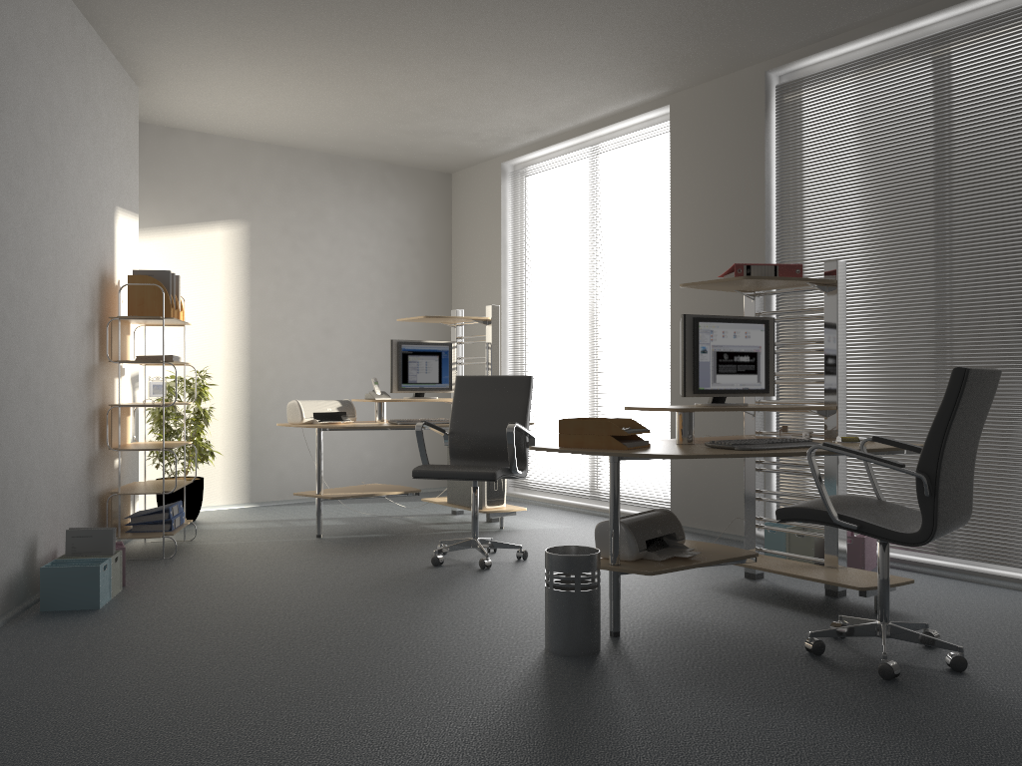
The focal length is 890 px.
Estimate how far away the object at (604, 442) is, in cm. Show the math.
Edges: (558, 441), (649, 443)
Real size ≈ 37.5 cm
Size in pixels = √((649 − 558)² + (443 − 441)²) = 91 px
Distance from the camera = focal length × real size / size in pixels = 890 × 37.5 / 91 = 366.8 cm
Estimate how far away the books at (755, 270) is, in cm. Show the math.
Edges: (726, 270), (802, 270)
Real size ≈ 36.2 cm
Size in pixels = 802 − 726 = 76 px
Distance from the camera = focal length × real size / size in pixels = 890 × 36.2 / 76 = 423.9 cm
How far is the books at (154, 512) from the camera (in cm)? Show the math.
Edges: (128, 522), (182, 507)
Real size ≈ 33.8 cm
Size in pixels = √((182 − 128)² + (522 − 507)²) = 56 px
Distance from the camera = focal length × real size / size in pixels = 890 × 33.8 / 56 = 537.2 cm
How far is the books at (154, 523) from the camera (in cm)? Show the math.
Edges: (128, 530), (185, 519)
Real size ≈ 35.1 cm
Size in pixels = √((185 − 128)² + (530 − 519)²) = 58 px
Distance from the camera = focal length × real size / size in pixels = 890 × 35.1 / 58 = 538.6 cm
